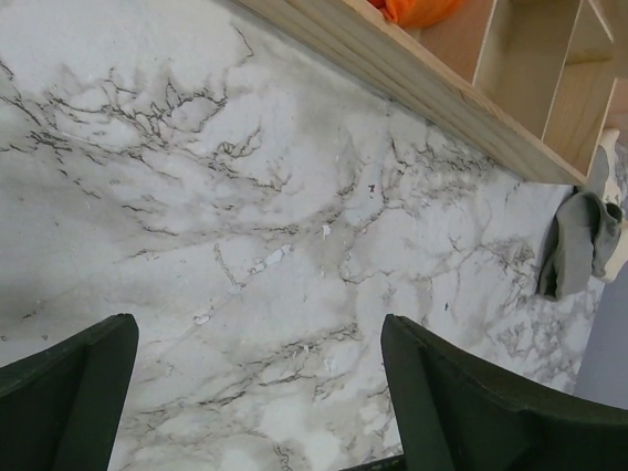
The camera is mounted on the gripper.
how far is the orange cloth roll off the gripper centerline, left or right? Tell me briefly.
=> Maybe 3.2 inches to the right.
